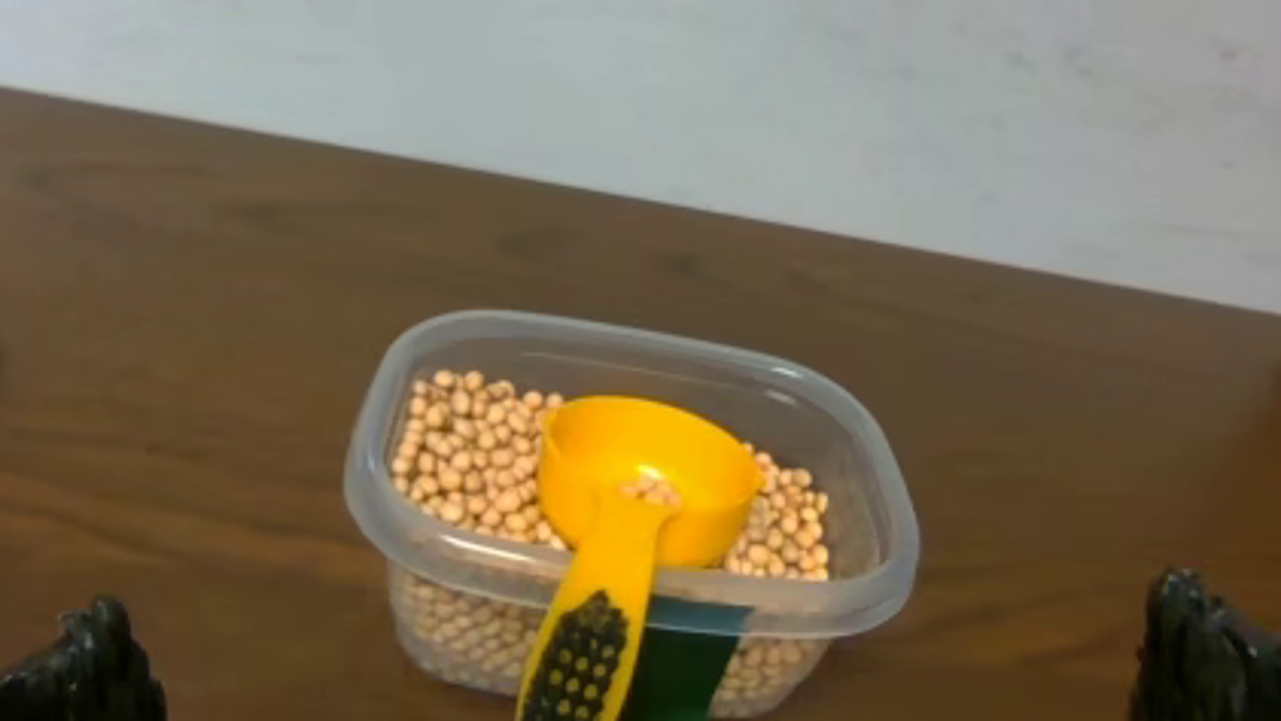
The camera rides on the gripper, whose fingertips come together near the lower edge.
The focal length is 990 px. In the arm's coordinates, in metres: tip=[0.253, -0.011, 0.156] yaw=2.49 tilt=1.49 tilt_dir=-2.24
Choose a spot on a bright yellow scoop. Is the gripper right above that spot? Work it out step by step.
Bright yellow scoop: pixel (610, 564)
Going straight down, the gripper lands: below the image
Gap right in the image ≈ 0.012 m
Gap up in the image ≈ 0.113 m
Image right, in the arm's axes = (cos(yaw), sin(yaw)) = (cos(2.49), sin(2.49)) = (-0.795, 0.606)
Image up, in the arm's axes = (-sin(yaw), cos(yaw)) = (-0.606, -0.795)
Move = gap right * image right + gap up * image up = 0.012 * (-0.795, 0.606) + 0.113 * (-0.606, -0.795) = (-0.078, -0.083) m
New position = tip + move = (0.253, -0.011) + (-0.078, -0.083) = (0.175, -0.094) m
Distance to move = sqrt((-0.078)^2 + (-0.083)^2) = 0.114 m
Lined up (within 0.02 m)? 0.114 >= 0.02, so no
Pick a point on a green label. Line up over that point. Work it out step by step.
Green label: pixel (683, 673)
Going straight down, the gripper lands: below the image
Gap right in the image ≈ 0.041 m
Gap up in the image ≈ 0.126 m
Image right, in the arm's axes = (cos(yaw), sin(yaw)) = (cos(2.49), sin(2.49)) = (-0.795, 0.606)
Image up, in the arm's axes = (-sin(yaw), cos(yaw)) = (-0.606, -0.795)
Move = gap right * image right + gap up * image up = 0.041 * (-0.795, 0.606) + 0.126 * (-0.606, -0.795) = (-0.109, -0.075) m
New position = tip + move = (0.253, -0.011) + (-0.109, -0.075) = (0.144, -0.086) m
Distance to move = sqrt((-0.109)^2 + (-0.075)^2) = 0.132 m
Lined up before the move (within 0.02 m)? 0.132 >= 0.02, so no
